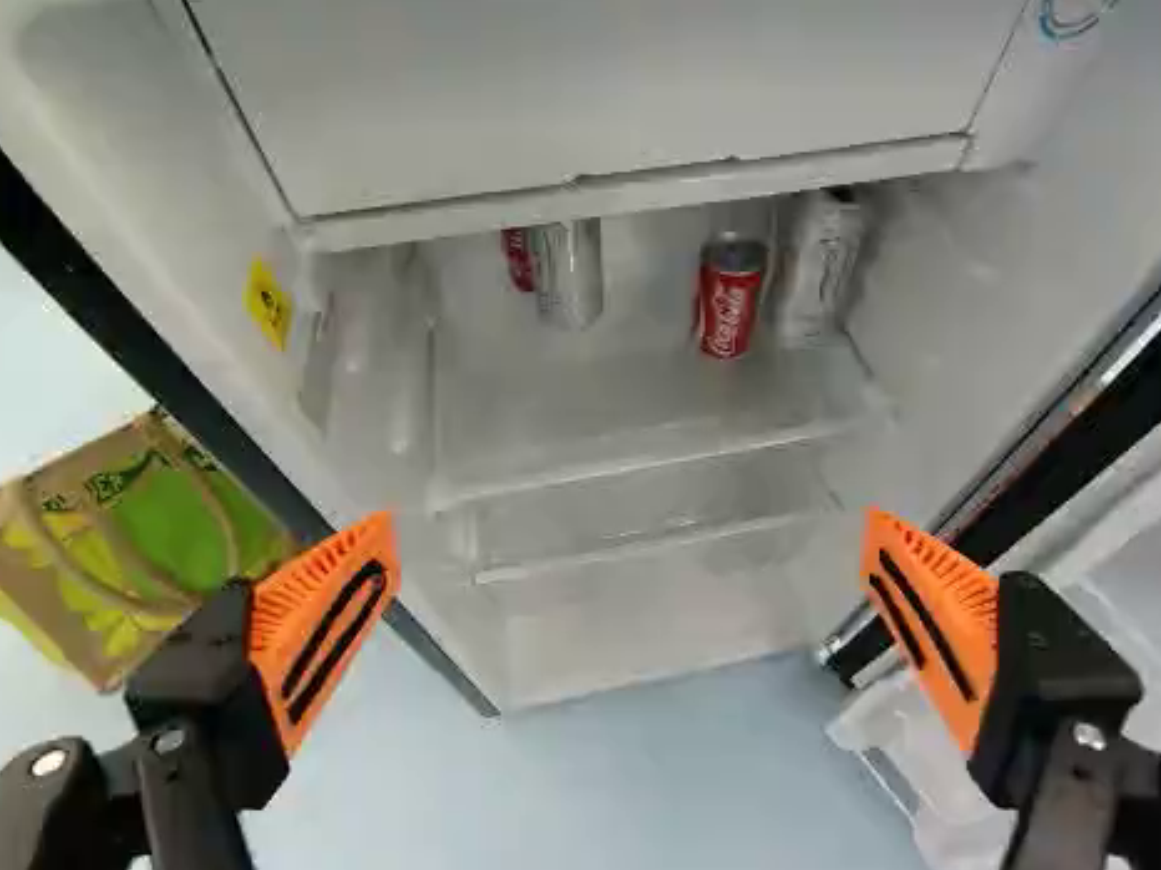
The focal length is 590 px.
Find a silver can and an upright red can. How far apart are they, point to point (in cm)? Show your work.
Silver can: pixel (818, 267), depth ≈ 47.5 cm
Upright red can: pixel (726, 302), depth ≈ 49.6 cm
Gap in the image plane ≈ 7.5 cm
Depth gap = 49.6 - 47.5 = 2.1 cm
Distance = √(gap in the image plane² + depth gap²) = √(7.5² + 2.1²) = 7.8 cm
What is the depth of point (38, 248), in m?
0.170
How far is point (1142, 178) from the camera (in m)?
0.271
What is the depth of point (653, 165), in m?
0.280
